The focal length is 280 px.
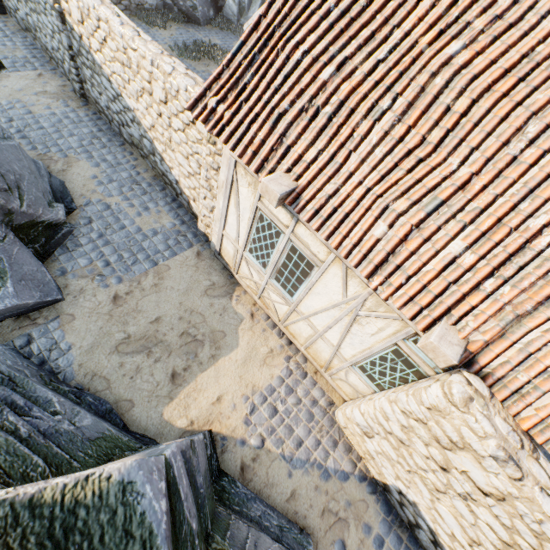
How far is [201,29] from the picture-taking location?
13.3 meters

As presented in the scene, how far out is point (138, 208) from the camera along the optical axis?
22.6 ft

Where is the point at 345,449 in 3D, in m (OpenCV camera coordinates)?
(1.36, 3.33, 5.27)

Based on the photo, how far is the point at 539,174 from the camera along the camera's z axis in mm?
3121

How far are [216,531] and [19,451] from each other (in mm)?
2340

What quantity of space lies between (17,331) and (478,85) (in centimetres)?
786

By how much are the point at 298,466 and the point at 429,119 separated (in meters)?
5.77

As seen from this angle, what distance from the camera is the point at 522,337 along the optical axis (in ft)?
10.4

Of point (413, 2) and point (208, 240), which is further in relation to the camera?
point (208, 240)

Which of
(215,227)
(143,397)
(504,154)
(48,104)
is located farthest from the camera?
(48,104)

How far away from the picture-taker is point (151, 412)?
4.73 meters

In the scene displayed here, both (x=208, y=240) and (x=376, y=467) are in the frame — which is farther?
(x=208, y=240)

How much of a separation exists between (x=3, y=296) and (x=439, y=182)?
20.8 feet

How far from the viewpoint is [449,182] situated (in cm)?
342

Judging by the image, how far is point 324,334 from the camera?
516 cm

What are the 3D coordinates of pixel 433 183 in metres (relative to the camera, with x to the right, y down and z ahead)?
(1.97, -1.14, 3.42)

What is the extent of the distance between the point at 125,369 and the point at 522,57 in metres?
7.24

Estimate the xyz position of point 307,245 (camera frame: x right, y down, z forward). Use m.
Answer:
(0.50, -0.46, 4.28)

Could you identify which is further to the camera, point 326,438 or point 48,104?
point 48,104

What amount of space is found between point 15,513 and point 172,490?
3.71ft

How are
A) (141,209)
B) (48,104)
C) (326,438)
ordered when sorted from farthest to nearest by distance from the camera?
(48,104), (141,209), (326,438)

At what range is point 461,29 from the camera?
134 inches

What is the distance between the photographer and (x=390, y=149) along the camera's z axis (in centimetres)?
360
